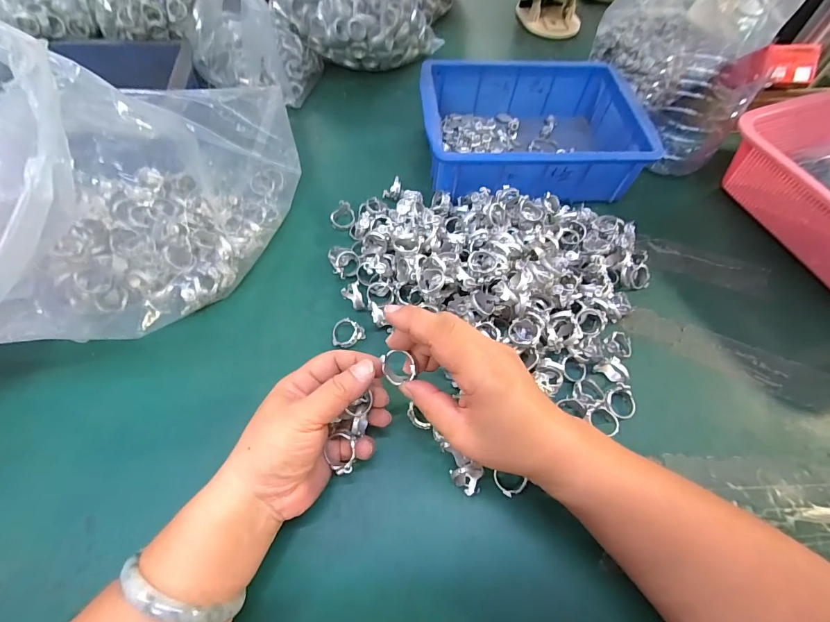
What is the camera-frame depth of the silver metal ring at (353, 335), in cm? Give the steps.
Edge pixels: (331, 333), (365, 333)
Actual size across the line of sight ≈ 3.0 cm
Size in pixels = 365 - 331 = 34 px
Focal length ≈ 390 px
Distance = focal length * actual size / size in pixels = 390 * 3.0 / 34 = 34.4 cm
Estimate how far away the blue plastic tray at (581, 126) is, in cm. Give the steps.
Edge pixels: (424, 132), (659, 135)
Actual size across the line of sight ≈ 27.7 cm
Size in pixels = sqrt((659 - 424)^2 + (135 - 132)^2) = 235 px
Distance = focal length * actual size / size in pixels = 390 * 27.7 / 235 = 46.0 cm
